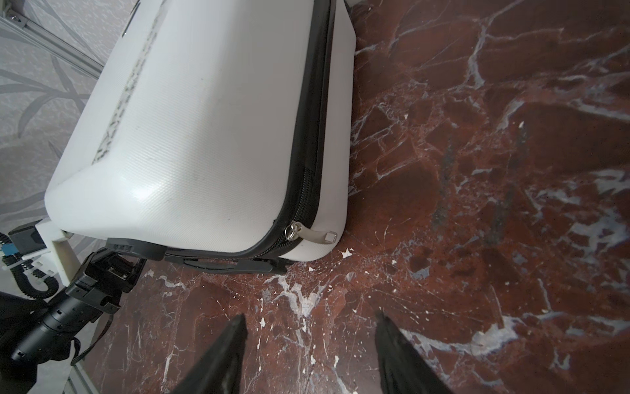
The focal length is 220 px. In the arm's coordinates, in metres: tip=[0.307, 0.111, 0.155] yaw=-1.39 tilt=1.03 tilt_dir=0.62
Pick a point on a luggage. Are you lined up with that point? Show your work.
Luggage: pixel (202, 168)
Where the gripper would land if lowered vertically: (398, 314)
Gap right in the image ≈ -0.039 m
Gap up in the image ≈ 0.069 m
Image right, in the arm's axes = (cos(yaw), sin(yaw)) = (cos(-1.39), sin(-1.39)) = (0.180, -0.984)
Image up, in the arm's axes = (-sin(yaw), cos(yaw)) = (0.984, 0.180)
Move = gap right · image right + gap up · image up = -0.039 · (0.180, -0.984) + 0.069 · (0.984, 0.180) = (0.061, 0.051) m
Goal = tip + move = (0.307, 0.111) + (0.061, 0.051) = (0.368, 0.162) m
Distance to move = √(0.061² + 0.051²) = 0.080 m
Lined up (within 0.02 m)? 0.080 ≥ 0.02, so no
